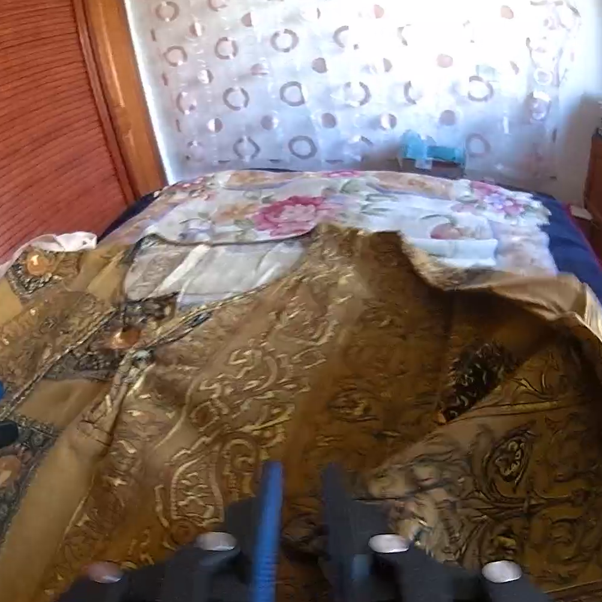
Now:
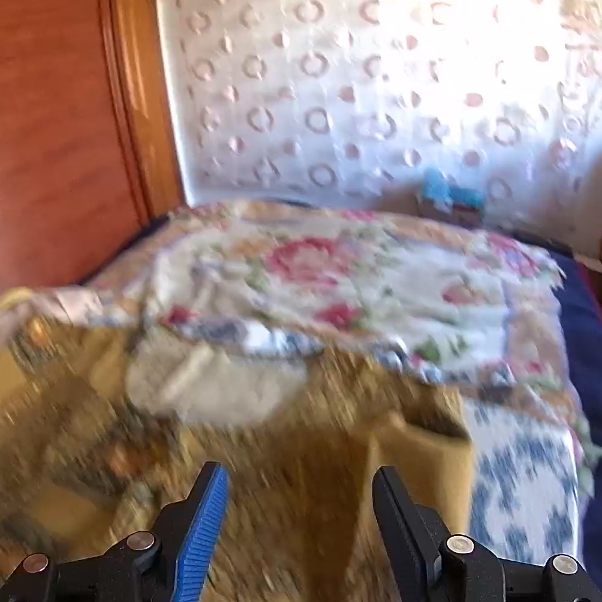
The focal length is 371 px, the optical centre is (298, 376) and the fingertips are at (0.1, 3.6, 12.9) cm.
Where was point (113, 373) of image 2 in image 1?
[111, 280]
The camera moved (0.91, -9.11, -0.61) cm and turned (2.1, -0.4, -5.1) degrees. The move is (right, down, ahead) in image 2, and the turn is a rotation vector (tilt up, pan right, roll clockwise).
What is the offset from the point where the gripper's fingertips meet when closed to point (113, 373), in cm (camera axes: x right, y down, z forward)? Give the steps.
Same point in image 1: (111, 280)
Lens distortion: too large to triangulate
Depth ~ 32.1 cm
Right of the camera ~ -17.6 cm
Down from the camera ~ -0.3 cm
Offset = (right, down, depth) - fingertips = (-17.6, -0.3, 32.1) - (0.1, 3.6, 12.9) = (-17.7, -3.9, 19.2) cm
Between the fingers? no
